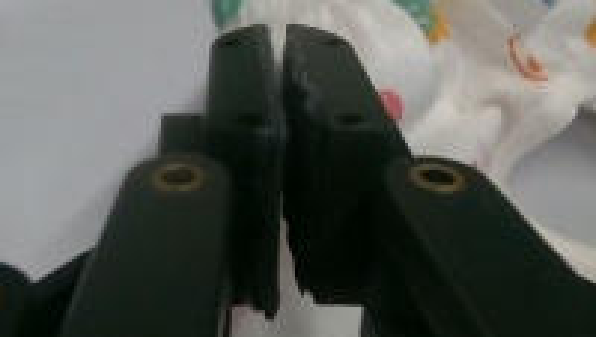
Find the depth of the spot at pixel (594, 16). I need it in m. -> The camera is 0.254 m from the spot at pixel (594, 16).
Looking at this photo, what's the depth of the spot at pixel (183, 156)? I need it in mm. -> It's roughly 84 mm from the lens.
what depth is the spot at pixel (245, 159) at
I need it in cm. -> That's 8.9 cm.
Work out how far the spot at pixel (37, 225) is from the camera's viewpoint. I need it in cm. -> About 15.1 cm from the camera.
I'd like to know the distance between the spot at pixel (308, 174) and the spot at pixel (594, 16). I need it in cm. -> Roughly 20.4 cm in a straight line.
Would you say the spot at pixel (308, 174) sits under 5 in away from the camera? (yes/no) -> Yes
